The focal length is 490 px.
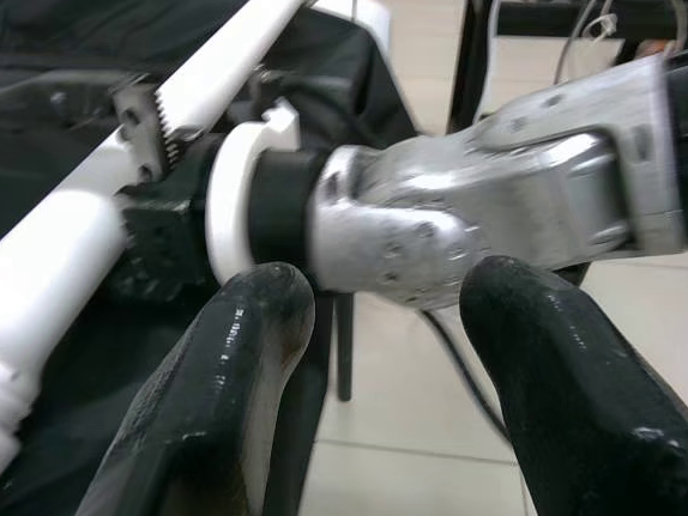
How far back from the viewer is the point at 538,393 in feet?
0.23

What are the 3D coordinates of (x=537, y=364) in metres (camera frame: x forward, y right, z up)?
(0.071, 0.028, -0.015)

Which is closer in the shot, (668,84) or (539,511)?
(539,511)

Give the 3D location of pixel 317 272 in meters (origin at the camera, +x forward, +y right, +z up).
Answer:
(0.152, -0.008, -0.004)

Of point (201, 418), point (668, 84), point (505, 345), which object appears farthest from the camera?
point (668, 84)

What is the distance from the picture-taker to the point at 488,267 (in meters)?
0.10

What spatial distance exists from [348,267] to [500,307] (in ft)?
0.23

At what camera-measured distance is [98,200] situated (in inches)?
6.30

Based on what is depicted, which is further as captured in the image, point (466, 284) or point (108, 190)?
point (108, 190)

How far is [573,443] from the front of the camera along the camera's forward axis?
0.205ft

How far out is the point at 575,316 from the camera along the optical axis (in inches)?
2.74

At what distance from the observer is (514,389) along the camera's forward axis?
0.08 meters

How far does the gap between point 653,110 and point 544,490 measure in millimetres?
100

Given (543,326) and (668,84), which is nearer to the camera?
(543,326)

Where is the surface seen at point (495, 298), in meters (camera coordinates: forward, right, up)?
(0.086, 0.026, -0.007)

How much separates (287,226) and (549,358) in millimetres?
93

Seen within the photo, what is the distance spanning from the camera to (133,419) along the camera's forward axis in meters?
0.06

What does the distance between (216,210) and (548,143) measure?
95 mm

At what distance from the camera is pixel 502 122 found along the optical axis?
144 millimetres

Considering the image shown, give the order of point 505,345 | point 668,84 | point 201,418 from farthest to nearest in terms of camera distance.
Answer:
1. point 668,84
2. point 505,345
3. point 201,418

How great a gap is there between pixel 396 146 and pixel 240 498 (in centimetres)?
12.2

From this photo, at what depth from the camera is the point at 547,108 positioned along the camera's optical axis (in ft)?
0.45

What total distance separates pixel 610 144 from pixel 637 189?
0.55 inches
